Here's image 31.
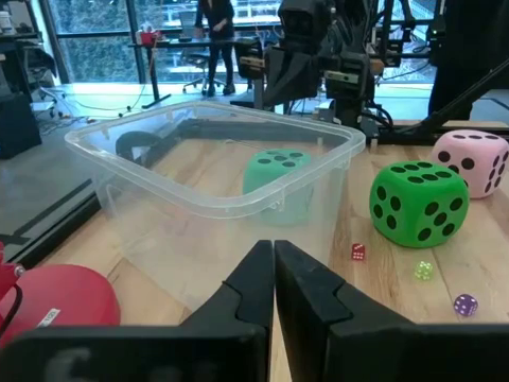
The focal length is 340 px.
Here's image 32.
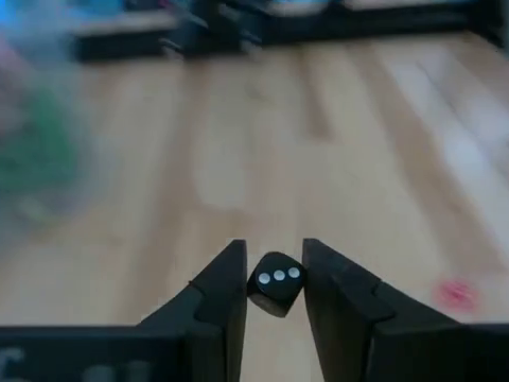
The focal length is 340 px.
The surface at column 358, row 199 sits 27.1 cm from the camera.
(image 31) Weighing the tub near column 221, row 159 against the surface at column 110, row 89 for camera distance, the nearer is the tub near column 221, row 159.
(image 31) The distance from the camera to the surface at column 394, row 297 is 33.3 cm.
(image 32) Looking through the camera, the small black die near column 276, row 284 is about 9.9 cm away.
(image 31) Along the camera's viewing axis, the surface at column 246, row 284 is 7.3 cm out.
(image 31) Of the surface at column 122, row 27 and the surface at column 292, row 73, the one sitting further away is the surface at column 122, row 27.
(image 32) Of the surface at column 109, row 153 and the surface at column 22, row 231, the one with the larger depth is the surface at column 109, row 153.
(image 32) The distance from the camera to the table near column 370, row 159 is 30.2 cm.
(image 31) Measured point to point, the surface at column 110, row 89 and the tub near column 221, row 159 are 501.9 cm apart.
